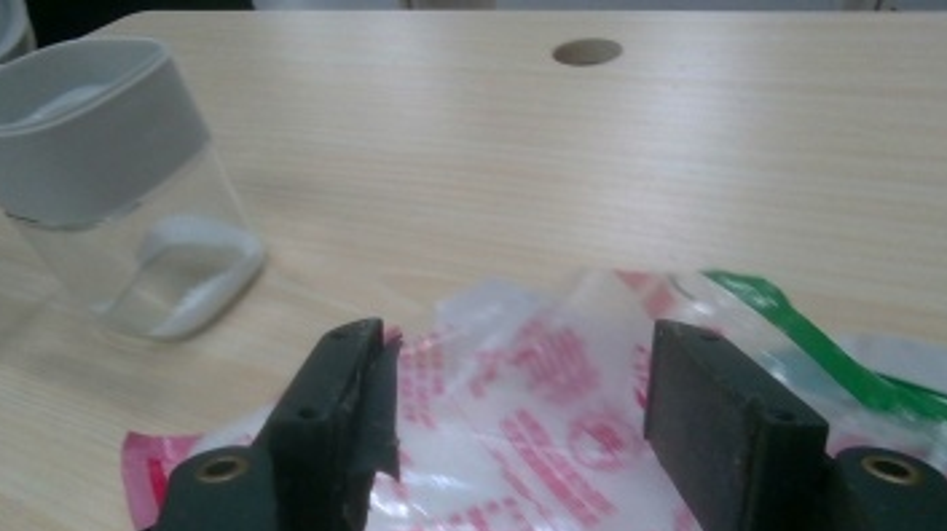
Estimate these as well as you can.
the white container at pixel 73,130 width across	83 mm.
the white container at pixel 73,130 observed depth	192 mm.
